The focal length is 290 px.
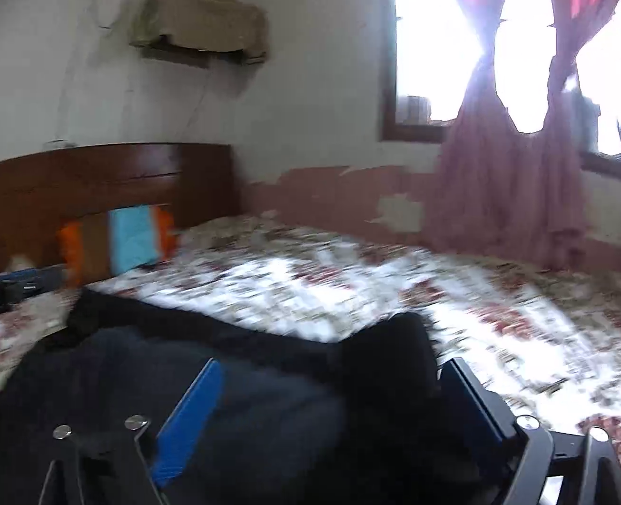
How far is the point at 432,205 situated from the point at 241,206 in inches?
42.24

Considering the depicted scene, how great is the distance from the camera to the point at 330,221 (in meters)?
1.406

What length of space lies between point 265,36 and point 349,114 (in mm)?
844

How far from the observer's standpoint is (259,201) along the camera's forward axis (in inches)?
63.22

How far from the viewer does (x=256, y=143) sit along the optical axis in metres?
1.570

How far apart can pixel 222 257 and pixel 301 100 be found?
3.005 ft

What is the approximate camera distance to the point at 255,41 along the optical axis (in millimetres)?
1380

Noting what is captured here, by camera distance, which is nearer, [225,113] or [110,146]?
[110,146]

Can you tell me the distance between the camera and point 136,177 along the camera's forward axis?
3.607 ft

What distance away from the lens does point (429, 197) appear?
1115mm

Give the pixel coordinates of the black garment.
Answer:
(270, 436)

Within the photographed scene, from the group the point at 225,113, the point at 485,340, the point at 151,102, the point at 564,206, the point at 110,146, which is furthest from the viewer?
the point at 225,113

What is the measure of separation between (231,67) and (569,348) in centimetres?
203.1

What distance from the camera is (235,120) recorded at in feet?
5.341

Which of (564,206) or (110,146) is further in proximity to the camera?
(110,146)

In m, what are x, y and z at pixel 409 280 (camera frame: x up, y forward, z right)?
(-0.075, 0.786, 0.279)

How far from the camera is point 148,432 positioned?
0.209 feet

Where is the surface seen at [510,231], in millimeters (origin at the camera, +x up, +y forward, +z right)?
(95, 889, 728)
